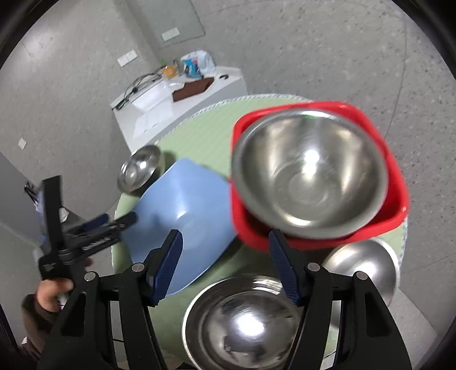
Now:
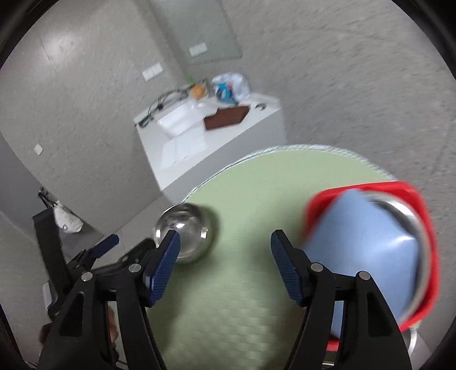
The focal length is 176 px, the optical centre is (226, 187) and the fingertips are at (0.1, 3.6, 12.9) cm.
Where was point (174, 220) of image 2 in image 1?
[138, 160]
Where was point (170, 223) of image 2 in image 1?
[134, 163]
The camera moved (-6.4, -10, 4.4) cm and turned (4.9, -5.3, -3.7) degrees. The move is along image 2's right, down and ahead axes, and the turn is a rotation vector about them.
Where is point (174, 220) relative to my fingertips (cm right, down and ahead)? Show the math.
In image 1: (138, 160)
Lens distortion: too large to triangulate
Depth ≈ 33.6 cm
Right of the camera ≈ -10.2 cm
Down from the camera ≈ 6.5 cm
From the fingertips = (right, down, depth) - fingertips = (-10.2, 6.5, 33.6) - (0.1, 3.6, 12.9) = (-10.3, 2.9, 20.7) cm
Between the fingers? no
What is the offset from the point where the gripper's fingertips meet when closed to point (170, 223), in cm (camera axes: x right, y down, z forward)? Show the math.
In image 1: (134, 163)
Lens distortion: too large to triangulate
Depth ≈ 33.7 cm
Right of the camera ≈ -11.1 cm
Down from the camera ≈ 7.2 cm
From the fingertips = (right, down, depth) - fingertips = (-11.1, 7.2, 33.7) - (0.1, 3.6, 12.9) = (-11.2, 3.6, 20.8) cm
Between the fingers? no
